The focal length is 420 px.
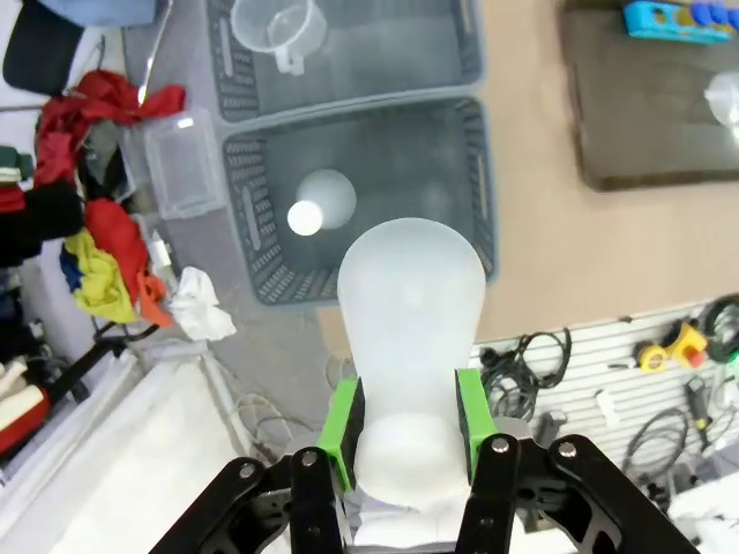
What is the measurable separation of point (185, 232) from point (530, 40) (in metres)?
1.434

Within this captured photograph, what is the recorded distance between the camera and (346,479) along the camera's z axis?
0.111 metres

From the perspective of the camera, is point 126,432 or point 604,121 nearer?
point 604,121

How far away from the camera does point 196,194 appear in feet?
4.610

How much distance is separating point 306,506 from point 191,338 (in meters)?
1.779

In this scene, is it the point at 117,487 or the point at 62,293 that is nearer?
the point at 117,487

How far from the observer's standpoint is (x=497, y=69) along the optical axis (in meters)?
0.498

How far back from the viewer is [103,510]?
3.211 feet

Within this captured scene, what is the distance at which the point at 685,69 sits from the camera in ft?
1.460

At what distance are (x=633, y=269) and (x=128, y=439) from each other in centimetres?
155.6

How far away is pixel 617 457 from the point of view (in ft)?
2.863

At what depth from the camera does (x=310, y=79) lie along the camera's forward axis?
518 mm

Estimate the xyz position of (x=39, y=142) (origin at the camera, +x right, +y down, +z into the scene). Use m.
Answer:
(-1.289, -0.547, 1.187)

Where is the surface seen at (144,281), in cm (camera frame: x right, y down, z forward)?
(-85.8, -1.1, 142.2)

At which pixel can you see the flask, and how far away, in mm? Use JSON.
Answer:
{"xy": [410, 300], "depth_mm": 173}

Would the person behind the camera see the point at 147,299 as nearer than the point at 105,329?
Yes

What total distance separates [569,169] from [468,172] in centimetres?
15.0

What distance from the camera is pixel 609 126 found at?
0.501 m
